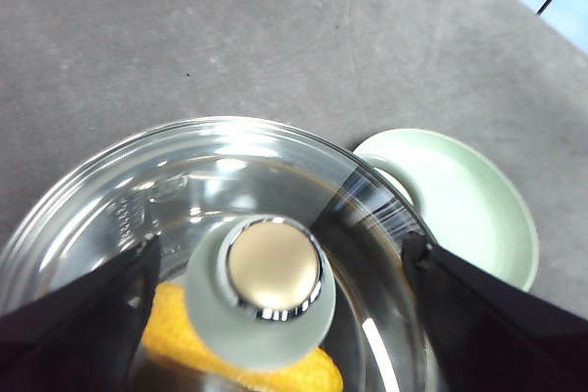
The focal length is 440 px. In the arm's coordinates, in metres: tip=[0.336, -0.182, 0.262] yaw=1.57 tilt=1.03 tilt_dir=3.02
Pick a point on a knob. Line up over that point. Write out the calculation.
Knob: pixel (270, 290)
Going straight down, the gripper lands at: (249, 347)
Error right in the picture ≈ 0.005 m
Error up in the picture ≈ 0.015 m
Picture right, in the arm's axes = (cos(yaw), sin(yaw)) = (cos(1.57), sin(1.57)) = (0.001, 1.000)
Picture up, in the arm's axes = (-sin(yaw), cos(yaw)) = (-1.000, 0.001)
Move = error right × picture right + error up × picture up = 0.005 × (0.001, 1.000) + 0.015 × (-1.000, 0.001) = (-0.015, 0.005) m
Target = tip + move = (0.336, -0.182) + (-0.015, 0.005) = (0.321, -0.177) m
Length of the move = √((-0.015)² + 0.005²) = 0.016 m
Lined up to begin with (within 0.02 m)? 0.016 < 0.02, so yes
